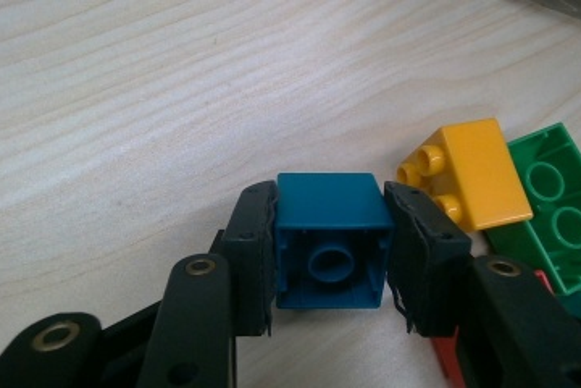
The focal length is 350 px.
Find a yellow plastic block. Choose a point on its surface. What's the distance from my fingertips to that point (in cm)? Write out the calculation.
Where the fingertips would meet: pixel (329, 217), depth ≈ 11.4 cm
Yellow plastic block: pixel (475, 173), depth ≈ 10.0 cm
Ahead = object depth - fingertip depth = 10.0 - 11.4 = -1.4 cm
Right of the fingertips ≈ 4.0 cm
Down from the fingertips ≈ -1.3 cm
Distance = sqrt(ahead^2 + right^2 + down^2) = sqrt((-1.4)^2 + 4.0^2 + (-1.3)^2) = 4.4 cm
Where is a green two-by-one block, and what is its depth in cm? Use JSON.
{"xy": [560, 207], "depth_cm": 11.0}
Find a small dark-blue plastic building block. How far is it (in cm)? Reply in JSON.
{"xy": [330, 243], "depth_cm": 8.7}
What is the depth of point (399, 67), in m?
0.145
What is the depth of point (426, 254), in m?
0.071
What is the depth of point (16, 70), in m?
0.127
